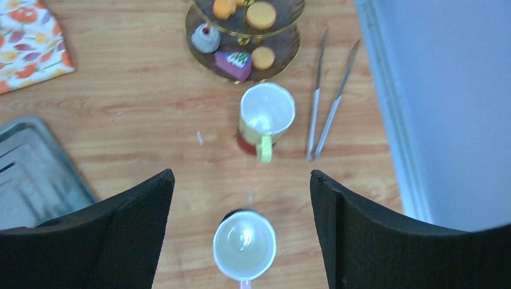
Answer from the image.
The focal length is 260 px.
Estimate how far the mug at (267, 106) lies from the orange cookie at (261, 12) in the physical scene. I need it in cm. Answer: 16.0 centimetres
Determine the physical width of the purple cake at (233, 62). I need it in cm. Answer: 4.5 centimetres
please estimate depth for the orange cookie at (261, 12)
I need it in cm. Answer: 42.6 centimetres
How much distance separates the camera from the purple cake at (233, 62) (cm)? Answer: 48.7 centimetres
